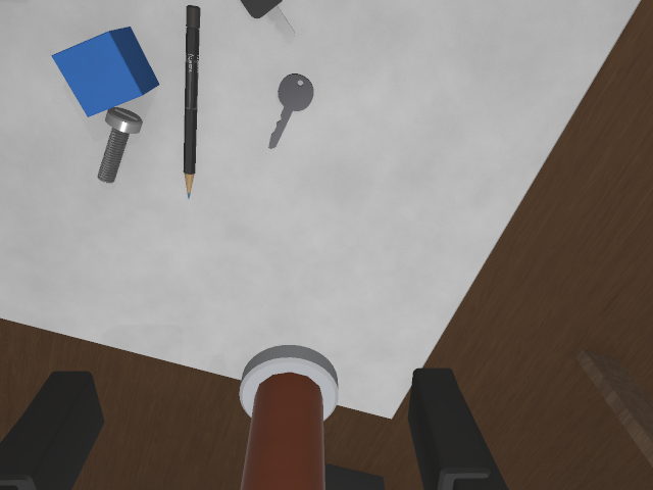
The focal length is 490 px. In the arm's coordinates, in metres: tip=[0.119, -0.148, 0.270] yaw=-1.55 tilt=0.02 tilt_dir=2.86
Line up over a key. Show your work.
Key: at (291, 101)
Where the gripper would land: (299, 93)
Offset right in the picture ≈ -0.005 m
Offset up in the picture ≈ -0.005 m
Picture right, in the arm's axes = (cos(yaw), sin(yaw)) = (cos(-1.55), sin(-1.55)) = (0.021, -1.000)
Picture up, in the arm's axes = (-sin(yaw), cos(yaw)) = (1.000, 0.021)
Move = offset right × picture right + offset up × picture up = -0.005 × (0.021, -1.000) + (-0.005) × (1.000, 0.021) = (-0.005, 0.005) m
Target = tip + move = (0.119, -0.148) + (-0.005, 0.005) = (0.114, -0.143) m
Length of the move = √((-0.005)² + 0.005²) = 0.007 m
Already lined up (within 0.02 m)? 0.007 < 0.02, so yes
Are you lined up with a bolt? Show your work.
Bolt: at (117, 141)
Where the gripper would land: (299, 93)
Offset right in the picture ≈ -0.124 m
Offset up in the picture ≈ -0.029 m
Picture right, in the arm's axes = (cos(yaw), sin(yaw)) = (cos(-1.55), sin(-1.55)) = (0.021, -1.000)
Picture up, in the arm's axes = (-sin(yaw), cos(yaw)) = (1.000, 0.021)
Move = offset right × picture right + offset up × picture up = -0.124 × (0.021, -1.000) + (-0.029) × (1.000, 0.021) = (-0.032, 0.123) m
Target = tip + move = (0.119, -0.148) + (-0.032, 0.123) = (0.087, -0.025) m
Length of the move = √((-0.032)² + 0.123²) = 0.127 m
Lined up (within 0.02 m)? 0.127 ≥ 0.02, so no
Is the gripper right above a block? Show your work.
Block: at (106, 70)
Where the gripper would land: (299, 93)
Offset right in the picture ≈ -0.113 m
Offset up in the picture ≈ 0.019 m
Picture right, in the arm's axes = (cos(yaw), sin(yaw)) = (cos(-1.55), sin(-1.55)) = (0.021, -1.000)
Picture up, in the arm's axes = (-sin(yaw), cos(yaw)) = (1.000, 0.021)
Move = offset right × picture right + offset up × picture up = -0.113 × (0.021, -1.000) + 0.019 × (1.000, 0.021) = (0.017, 0.113) m
Target = tip + move = (0.119, -0.148) + (0.017, 0.113) = (0.136, -0.035) m
Length of the move = √(0.017² + 0.113²) = 0.114 m
Lined up (within 0.02 m)? 0.114 ≥ 0.02, so no
